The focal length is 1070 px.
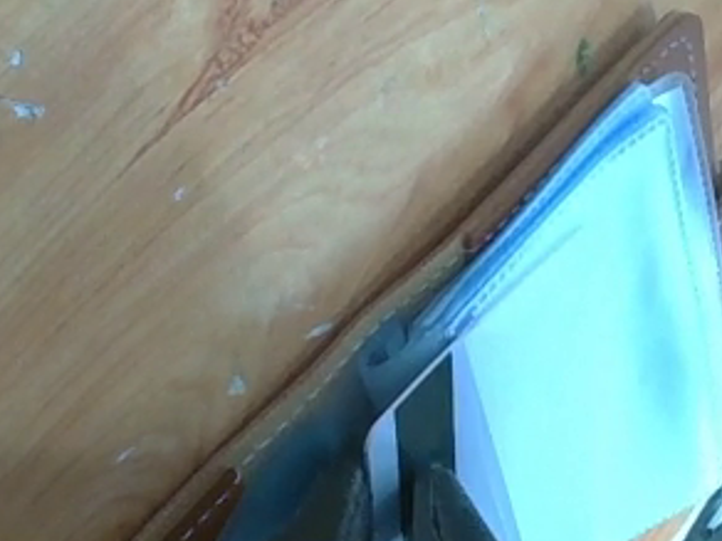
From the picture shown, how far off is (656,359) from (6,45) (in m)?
0.134

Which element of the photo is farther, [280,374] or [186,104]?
[280,374]

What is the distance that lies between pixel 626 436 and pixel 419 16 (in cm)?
9.7

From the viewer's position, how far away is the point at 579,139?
15.8 centimetres

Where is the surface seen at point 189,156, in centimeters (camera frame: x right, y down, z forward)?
(-1.8, -1.2, 11.4)

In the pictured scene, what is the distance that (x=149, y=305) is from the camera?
117 mm

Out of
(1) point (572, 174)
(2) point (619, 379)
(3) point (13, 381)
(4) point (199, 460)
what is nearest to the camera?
(3) point (13, 381)

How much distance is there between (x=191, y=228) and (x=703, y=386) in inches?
4.98

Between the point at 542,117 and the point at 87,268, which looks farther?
the point at 542,117

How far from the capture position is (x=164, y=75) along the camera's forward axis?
0.108 meters

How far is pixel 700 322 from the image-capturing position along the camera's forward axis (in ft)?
0.649

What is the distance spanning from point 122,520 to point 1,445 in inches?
0.84

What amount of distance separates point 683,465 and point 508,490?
58mm

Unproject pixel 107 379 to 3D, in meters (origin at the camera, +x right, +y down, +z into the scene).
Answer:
(-0.027, 0.012, 0.116)

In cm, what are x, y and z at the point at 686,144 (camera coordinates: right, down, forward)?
(5.3, -2.0, 17.5)

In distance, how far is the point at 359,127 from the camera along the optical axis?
0.432ft

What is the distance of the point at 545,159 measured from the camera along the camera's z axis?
0.157 metres

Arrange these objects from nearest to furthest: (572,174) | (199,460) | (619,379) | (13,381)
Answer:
(13,381) → (199,460) → (572,174) → (619,379)

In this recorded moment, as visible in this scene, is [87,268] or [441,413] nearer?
[87,268]

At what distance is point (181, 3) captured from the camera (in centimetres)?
10.7

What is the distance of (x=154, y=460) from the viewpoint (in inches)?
4.94

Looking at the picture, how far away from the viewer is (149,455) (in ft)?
0.410

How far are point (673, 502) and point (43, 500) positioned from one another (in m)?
0.144
